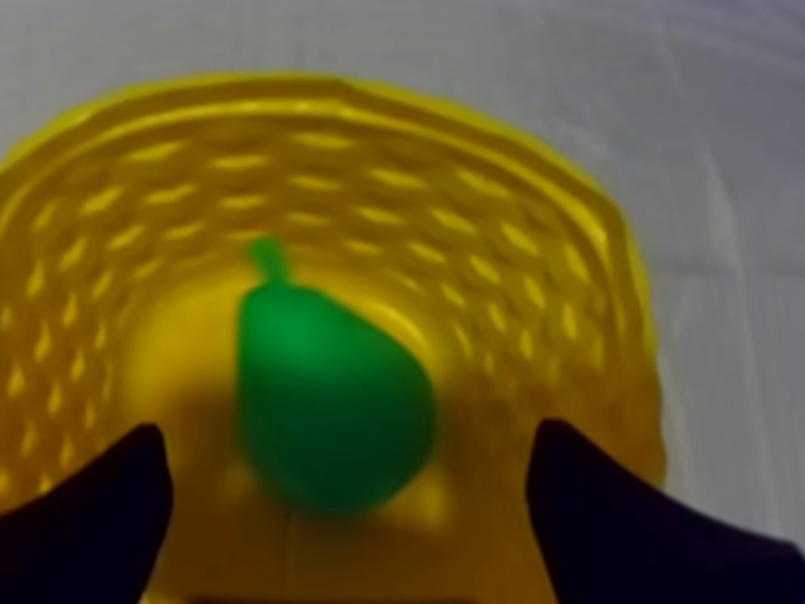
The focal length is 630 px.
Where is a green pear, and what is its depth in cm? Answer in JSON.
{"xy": [330, 402], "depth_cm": 22.4}
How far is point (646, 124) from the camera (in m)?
0.309
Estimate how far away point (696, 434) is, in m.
0.254
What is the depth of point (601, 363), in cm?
17.3
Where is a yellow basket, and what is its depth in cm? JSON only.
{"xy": [298, 100], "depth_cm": 16.3}
